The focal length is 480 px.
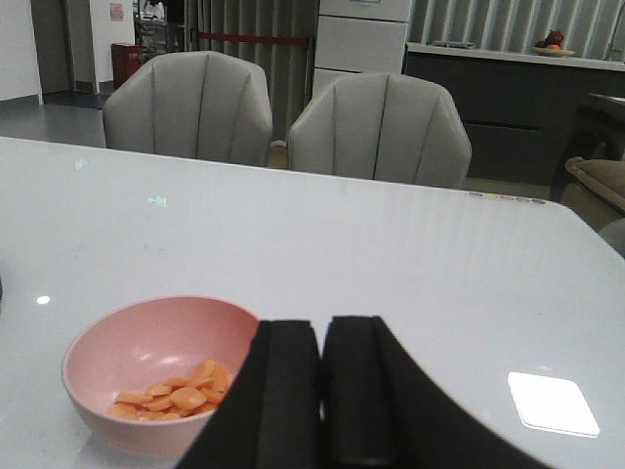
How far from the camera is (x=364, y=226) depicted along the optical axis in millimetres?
701

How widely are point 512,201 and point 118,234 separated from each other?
64.6 cm

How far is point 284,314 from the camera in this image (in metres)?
0.476

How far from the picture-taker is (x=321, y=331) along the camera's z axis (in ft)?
1.495

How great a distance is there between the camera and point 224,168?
906mm

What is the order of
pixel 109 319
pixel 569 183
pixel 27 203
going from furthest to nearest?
pixel 569 183 > pixel 27 203 > pixel 109 319

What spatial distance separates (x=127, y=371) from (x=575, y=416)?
1.146 feet

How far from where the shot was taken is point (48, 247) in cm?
56.3

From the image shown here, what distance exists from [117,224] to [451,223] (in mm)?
480

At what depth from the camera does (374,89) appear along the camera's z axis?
129.8 centimetres

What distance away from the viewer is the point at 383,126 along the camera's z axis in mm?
1303

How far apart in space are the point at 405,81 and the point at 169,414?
1.148 metres

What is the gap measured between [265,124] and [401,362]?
121.1cm

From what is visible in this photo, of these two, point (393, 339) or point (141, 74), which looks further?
point (141, 74)

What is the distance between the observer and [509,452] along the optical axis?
7.1cm

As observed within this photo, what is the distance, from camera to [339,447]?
8.2 centimetres

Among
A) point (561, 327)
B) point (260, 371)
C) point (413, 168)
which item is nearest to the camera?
point (260, 371)

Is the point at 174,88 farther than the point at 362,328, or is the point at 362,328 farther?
the point at 174,88

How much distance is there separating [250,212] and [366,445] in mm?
642

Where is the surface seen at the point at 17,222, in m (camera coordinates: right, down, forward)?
(-0.373, -0.001, 0.619)

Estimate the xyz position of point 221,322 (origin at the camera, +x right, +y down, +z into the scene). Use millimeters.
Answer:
(-70, 79, 380)

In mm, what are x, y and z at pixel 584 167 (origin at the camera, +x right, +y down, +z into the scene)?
(833, -169, 1471)

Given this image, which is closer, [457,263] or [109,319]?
[109,319]
